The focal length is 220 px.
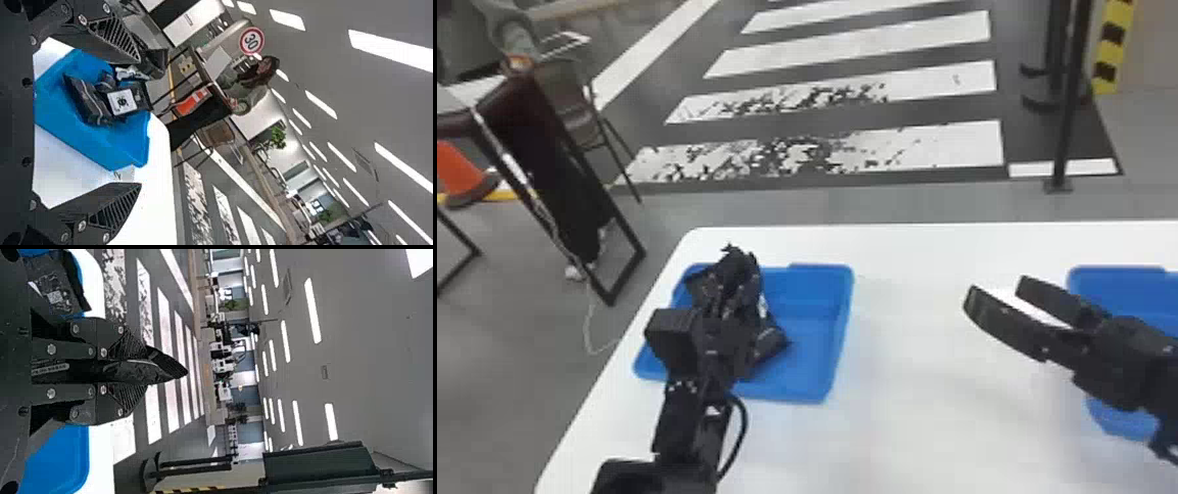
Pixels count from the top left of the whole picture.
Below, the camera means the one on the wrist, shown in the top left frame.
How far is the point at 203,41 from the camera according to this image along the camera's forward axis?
7172mm

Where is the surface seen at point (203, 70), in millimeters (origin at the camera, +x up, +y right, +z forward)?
(449, -137, 1925)

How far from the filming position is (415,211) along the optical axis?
160.22 inches

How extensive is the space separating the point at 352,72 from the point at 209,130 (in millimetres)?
2398

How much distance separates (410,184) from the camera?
12.183ft

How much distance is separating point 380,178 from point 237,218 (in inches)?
129.67

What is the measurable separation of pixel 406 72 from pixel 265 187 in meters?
4.890

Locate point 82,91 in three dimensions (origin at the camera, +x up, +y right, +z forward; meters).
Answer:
(0.066, -0.300, 0.481)

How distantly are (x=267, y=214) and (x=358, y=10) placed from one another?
4477 mm

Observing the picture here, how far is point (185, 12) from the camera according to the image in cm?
673.3

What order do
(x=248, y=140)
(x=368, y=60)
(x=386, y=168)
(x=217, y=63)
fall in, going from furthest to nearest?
(x=248, y=140) > (x=386, y=168) > (x=368, y=60) > (x=217, y=63)

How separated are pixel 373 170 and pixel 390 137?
151.3 cm

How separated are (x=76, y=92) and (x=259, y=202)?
217.51 inches

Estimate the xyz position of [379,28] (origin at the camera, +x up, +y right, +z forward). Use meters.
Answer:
(1.015, 1.749, 2.404)

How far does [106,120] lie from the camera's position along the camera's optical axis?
507 mm

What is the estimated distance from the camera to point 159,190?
586 mm

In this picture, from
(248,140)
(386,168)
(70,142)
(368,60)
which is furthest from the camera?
(248,140)

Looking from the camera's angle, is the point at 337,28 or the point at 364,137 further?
the point at 364,137

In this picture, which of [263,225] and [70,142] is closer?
[70,142]

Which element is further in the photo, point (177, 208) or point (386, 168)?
point (386, 168)

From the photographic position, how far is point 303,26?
3.820 metres

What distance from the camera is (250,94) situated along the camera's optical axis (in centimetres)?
221.4

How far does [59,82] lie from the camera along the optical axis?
47.1 cm
